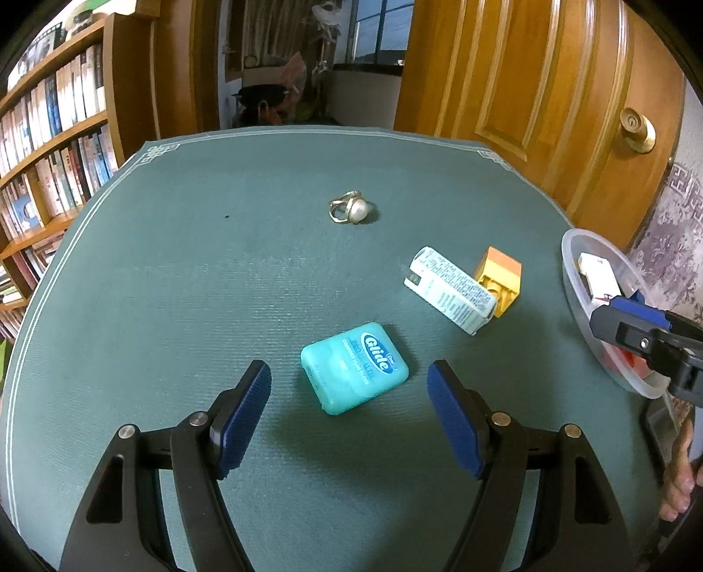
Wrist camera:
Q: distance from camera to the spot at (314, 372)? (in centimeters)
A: about 13.0 cm
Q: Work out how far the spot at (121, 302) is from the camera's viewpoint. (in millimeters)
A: about 153 mm
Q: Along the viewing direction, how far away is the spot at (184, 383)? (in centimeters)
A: about 12.8 cm
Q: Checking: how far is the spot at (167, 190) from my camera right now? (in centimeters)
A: about 25.1 cm
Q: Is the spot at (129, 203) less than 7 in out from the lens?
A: no
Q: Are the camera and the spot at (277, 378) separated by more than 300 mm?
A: no
